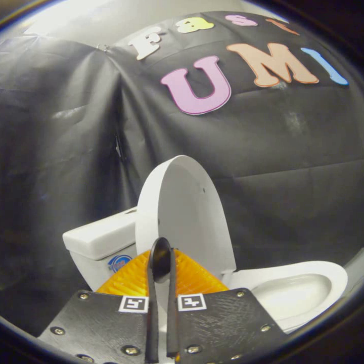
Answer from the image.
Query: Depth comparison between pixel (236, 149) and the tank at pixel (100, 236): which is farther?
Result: Pixel (236, 149)
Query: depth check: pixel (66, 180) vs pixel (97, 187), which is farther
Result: Pixel (97, 187)
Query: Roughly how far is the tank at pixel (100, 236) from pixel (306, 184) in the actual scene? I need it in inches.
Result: Approx. 26.4 inches
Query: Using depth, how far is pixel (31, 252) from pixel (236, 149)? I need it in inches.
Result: Approx. 33.7 inches
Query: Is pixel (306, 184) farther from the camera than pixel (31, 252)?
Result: Yes
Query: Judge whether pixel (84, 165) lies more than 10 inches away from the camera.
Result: Yes
